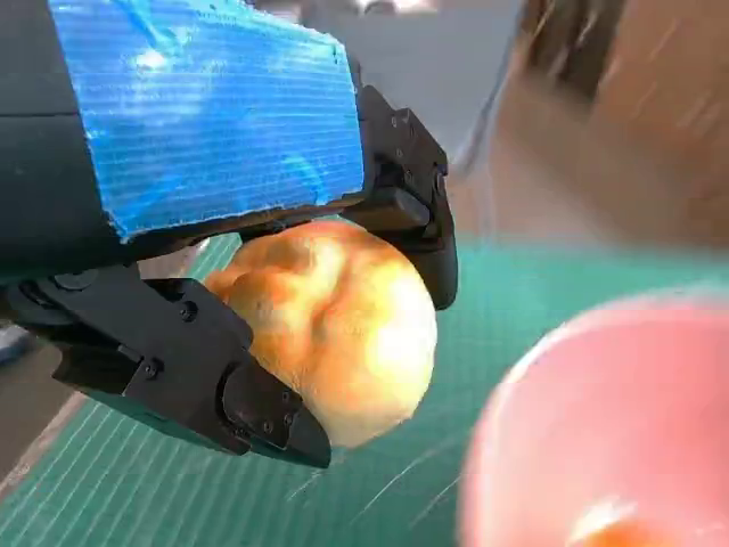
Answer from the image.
- the blurred bowl at (616, 423) distance from point (678, 67): 1.88 m
- point (531, 228) or the blurred bowl at (616, 423) farther away: point (531, 228)
- 3D dist point (543, 177) to point (393, 32): 1.15 m
- point (689, 199) to point (677, 212) straight line: 0.11 m
